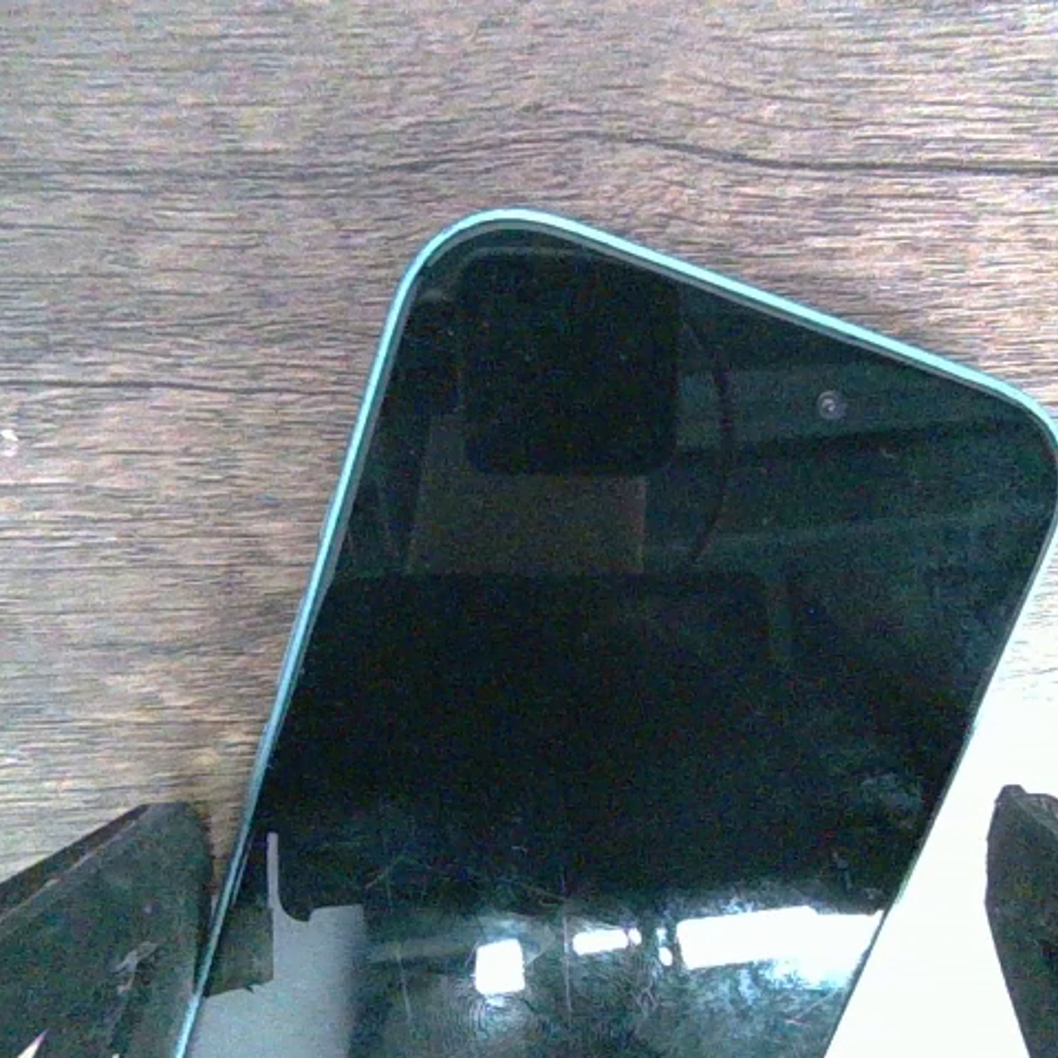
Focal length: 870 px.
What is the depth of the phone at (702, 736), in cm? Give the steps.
True size ≈ 7.4 cm
Edge pixels: (299, 612), (936, 808)
Size in the image = √((936 − 299)² + (808 − 612)²) = 666 px
Depth = focal length × true size / size in the image = 870 × 7.4 / 666 = 9.7 cm
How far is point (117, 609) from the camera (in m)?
0.092
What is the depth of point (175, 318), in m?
0.088
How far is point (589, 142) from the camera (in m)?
0.088
